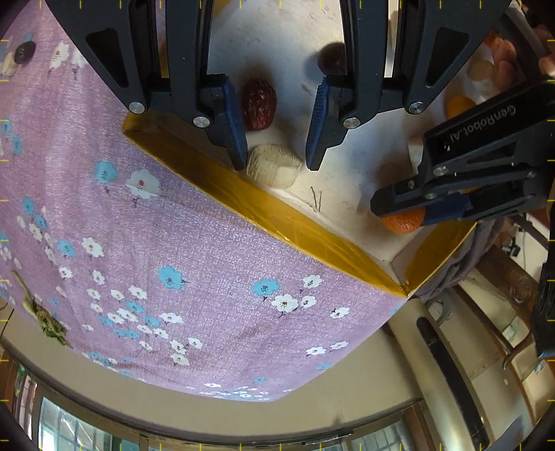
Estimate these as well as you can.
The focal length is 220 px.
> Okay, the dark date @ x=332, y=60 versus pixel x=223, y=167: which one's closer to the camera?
That would be the dark date @ x=332, y=60.
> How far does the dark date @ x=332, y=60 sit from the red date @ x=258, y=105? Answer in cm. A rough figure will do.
Looks like 5 cm.
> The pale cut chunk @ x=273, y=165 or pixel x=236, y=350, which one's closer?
The pale cut chunk @ x=273, y=165.
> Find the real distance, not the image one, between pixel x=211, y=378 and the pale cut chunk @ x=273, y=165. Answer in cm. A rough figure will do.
Around 33 cm.
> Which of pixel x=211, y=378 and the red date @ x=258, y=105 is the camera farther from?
Pixel x=211, y=378 is farther.
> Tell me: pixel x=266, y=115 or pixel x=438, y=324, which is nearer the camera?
Pixel x=266, y=115, I think.
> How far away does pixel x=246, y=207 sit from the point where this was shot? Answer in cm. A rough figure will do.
11 cm.
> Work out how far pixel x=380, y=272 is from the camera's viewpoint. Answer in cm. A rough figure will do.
The depth is 15 cm.
